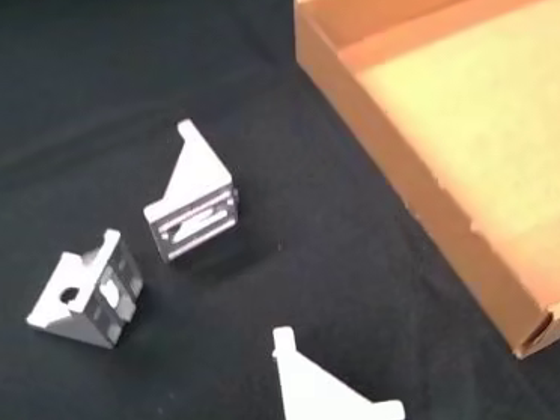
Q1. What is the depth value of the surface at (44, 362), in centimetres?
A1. approx. 24.4 centimetres

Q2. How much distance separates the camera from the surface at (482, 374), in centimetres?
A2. approx. 23.5 centimetres

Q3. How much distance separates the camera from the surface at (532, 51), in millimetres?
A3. approx. 335 millimetres

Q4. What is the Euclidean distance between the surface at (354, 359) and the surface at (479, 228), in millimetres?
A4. approx. 72 millimetres

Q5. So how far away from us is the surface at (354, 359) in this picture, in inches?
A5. approx. 9.4 inches

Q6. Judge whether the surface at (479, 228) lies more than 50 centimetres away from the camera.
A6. no

